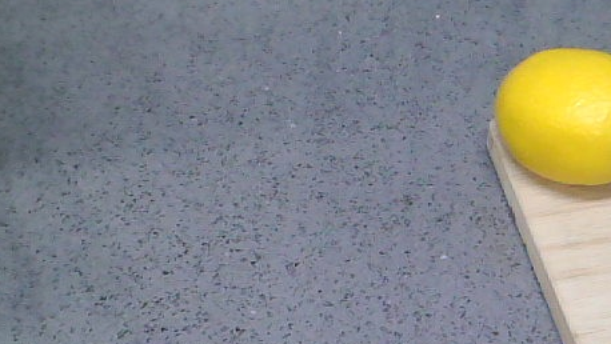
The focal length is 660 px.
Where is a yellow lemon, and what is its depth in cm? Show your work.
Position in the image: (576, 110)
Edge pixels: (578, 48), (578, 183)
Size in the image = 183 - 48 = 135 px
Actual size ≈ 6.5 cm
Distance = focal length · actual size / size in the image = 660 · 6.5 / 135 = 31.8 cm
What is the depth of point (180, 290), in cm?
33.6
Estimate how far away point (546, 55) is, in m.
0.329
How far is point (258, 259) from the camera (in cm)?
34.8
